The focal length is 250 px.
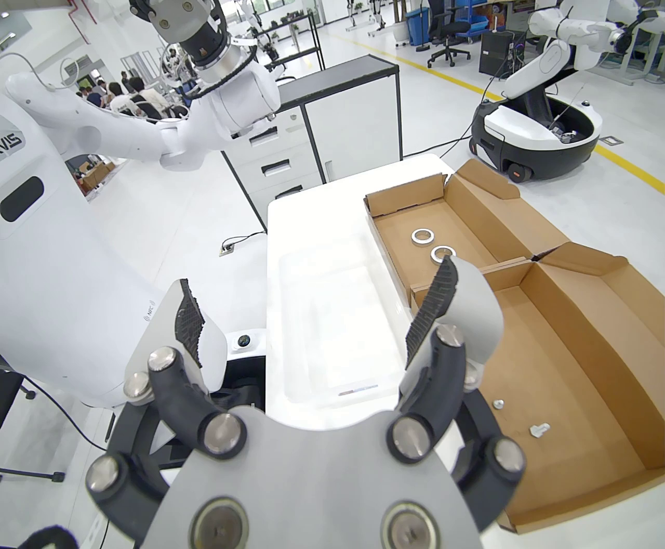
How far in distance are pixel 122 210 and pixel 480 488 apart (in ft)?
13.300

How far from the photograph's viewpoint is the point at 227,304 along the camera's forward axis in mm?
1547

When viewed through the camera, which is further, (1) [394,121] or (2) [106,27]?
(2) [106,27]

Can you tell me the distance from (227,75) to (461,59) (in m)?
4.695

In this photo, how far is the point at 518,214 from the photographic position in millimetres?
580

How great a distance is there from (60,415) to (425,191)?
85.69 inches

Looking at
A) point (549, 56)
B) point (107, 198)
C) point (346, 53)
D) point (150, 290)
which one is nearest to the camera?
point (150, 290)

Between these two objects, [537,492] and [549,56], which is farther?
[549,56]

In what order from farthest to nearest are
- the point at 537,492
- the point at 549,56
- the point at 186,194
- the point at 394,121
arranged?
1. the point at 186,194
2. the point at 549,56
3. the point at 394,121
4. the point at 537,492

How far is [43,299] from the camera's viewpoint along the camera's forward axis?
29.1 centimetres

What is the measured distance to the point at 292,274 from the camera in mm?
627

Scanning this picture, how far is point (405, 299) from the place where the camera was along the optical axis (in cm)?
49.1

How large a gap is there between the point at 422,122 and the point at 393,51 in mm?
2809

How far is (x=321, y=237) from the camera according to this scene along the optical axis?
2.262ft

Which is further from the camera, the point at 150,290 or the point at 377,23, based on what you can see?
the point at 377,23

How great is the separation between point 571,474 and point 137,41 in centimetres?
734.2

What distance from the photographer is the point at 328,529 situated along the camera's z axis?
0.143ft

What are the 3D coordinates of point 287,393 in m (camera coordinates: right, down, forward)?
(-0.061, 0.226, 0.434)

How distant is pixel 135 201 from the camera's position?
10.455ft

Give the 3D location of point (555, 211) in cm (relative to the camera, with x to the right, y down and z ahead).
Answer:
(138.4, -31.2, 139.4)

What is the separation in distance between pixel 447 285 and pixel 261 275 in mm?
1603

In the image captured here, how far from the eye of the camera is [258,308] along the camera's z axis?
4.773 feet

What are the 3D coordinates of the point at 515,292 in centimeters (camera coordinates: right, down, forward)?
(35.8, 5.3, 44.7)
